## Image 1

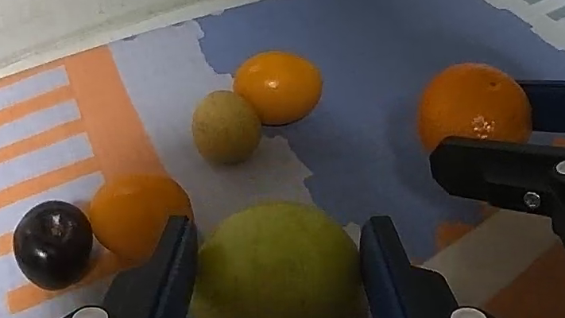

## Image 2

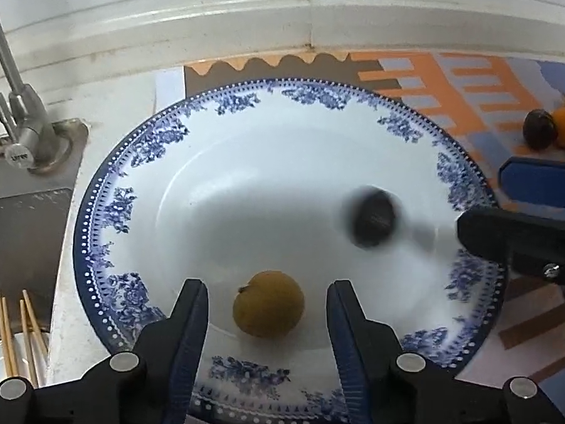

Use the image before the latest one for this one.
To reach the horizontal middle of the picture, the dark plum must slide right.
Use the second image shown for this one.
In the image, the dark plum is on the right.
